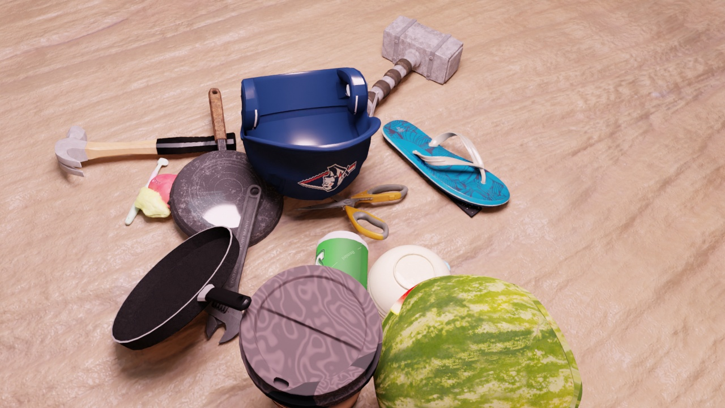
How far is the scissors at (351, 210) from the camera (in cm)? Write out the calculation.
Opposite edges: (302, 210), (396, 184)
Actual size parallel to the image plane ~ 17.4 cm
Apparent size = sqrt((396 - 302)**2 + (210 - 184)**2) = 98 px
Focal length ~ 520 px
Distance = focal length * actual size / apparent size = 520 * 17.4 / 98 = 92.3 cm
